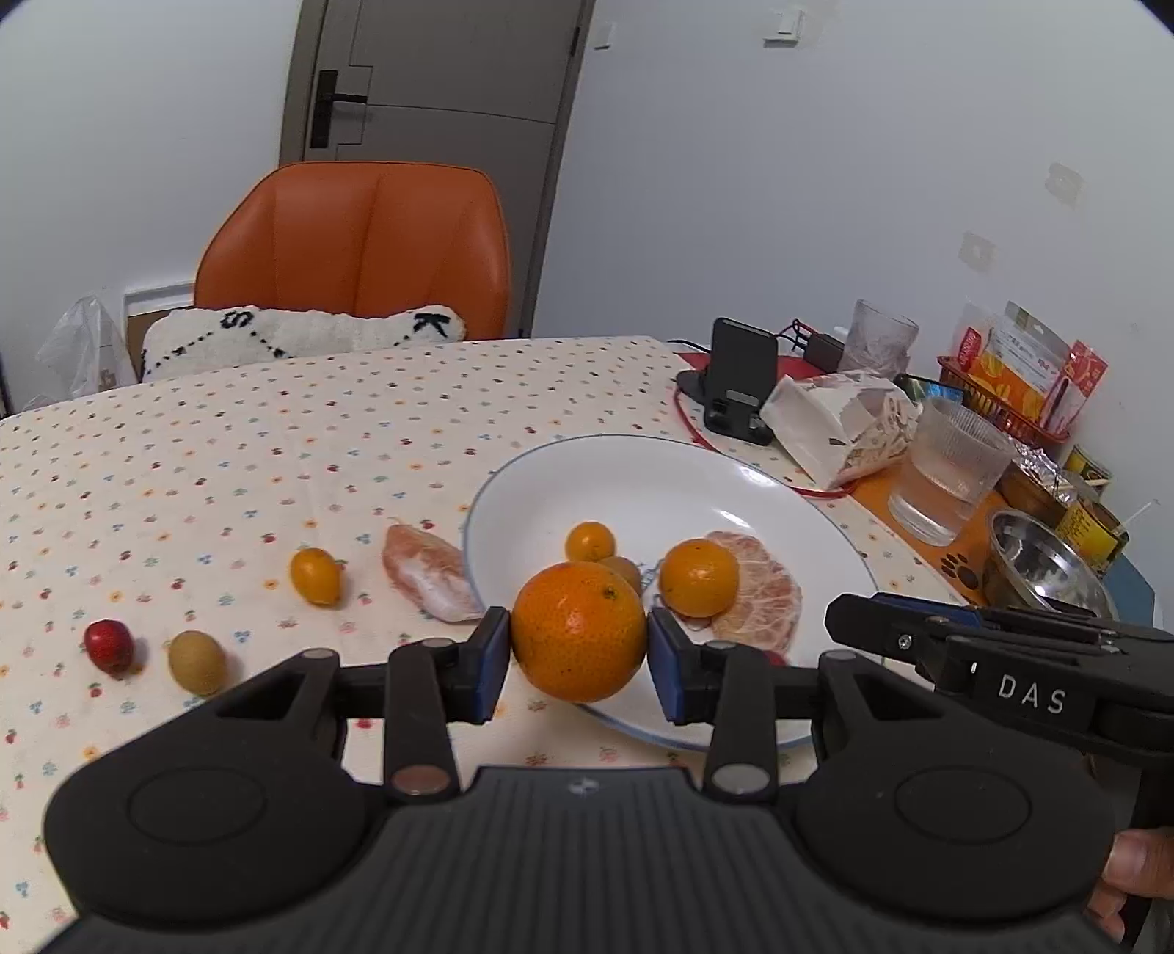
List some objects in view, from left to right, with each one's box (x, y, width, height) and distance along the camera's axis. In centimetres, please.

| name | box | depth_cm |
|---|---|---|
| orange leather chair | [194, 162, 316, 177] | 69.0 |
| snack packet | [382, 523, 101, 100] | 23.5 |
| white plate | [463, 434, 413, 315] | 31.9 |
| peeled citrus segment | [707, 531, 95, 123] | 24.5 |
| white paper bag | [761, 371, 158, 118] | 37.2 |
| clear drinking glass | [839, 300, 80, 79] | 49.5 |
| clear drinking glass | [889, 397, 124, 149] | 34.2 |
| snack packet | [968, 302, 101, 121] | 56.4 |
| metal bowl | [982, 509, 136, 110] | 32.7 |

